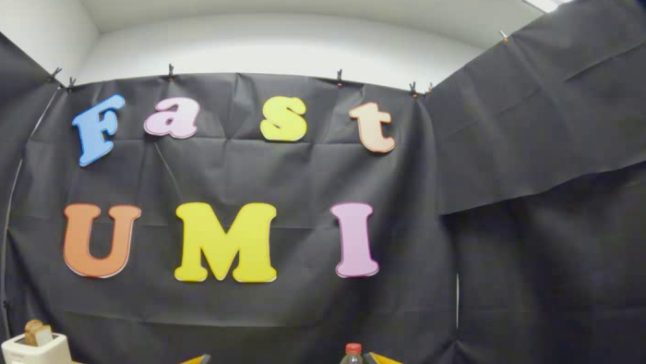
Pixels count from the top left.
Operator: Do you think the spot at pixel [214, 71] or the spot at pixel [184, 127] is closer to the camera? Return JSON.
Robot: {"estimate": "spot at pixel [184, 127]"}
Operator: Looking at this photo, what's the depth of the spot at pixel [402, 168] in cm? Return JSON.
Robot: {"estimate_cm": 126}
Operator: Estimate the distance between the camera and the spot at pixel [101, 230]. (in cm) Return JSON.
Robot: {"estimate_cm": 86}
